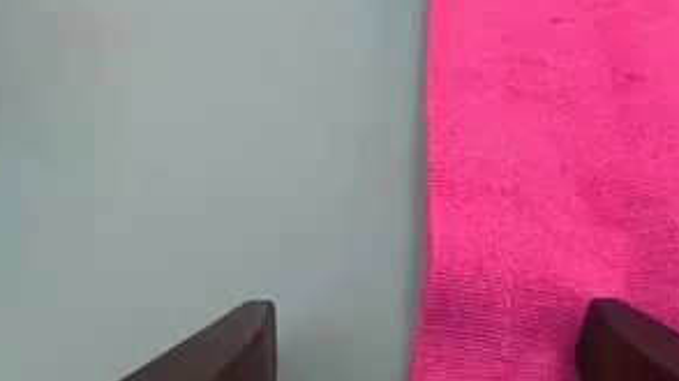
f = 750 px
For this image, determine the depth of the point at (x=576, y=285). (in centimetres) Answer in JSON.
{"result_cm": 11.2}
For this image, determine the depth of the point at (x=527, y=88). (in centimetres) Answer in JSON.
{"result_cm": 13.3}
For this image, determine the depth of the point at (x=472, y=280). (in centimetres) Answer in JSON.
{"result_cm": 11.1}
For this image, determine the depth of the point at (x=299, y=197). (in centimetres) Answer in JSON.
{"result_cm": 13.3}
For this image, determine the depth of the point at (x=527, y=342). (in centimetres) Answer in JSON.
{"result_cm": 10.9}
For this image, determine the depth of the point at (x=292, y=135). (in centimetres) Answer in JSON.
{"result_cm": 14.0}
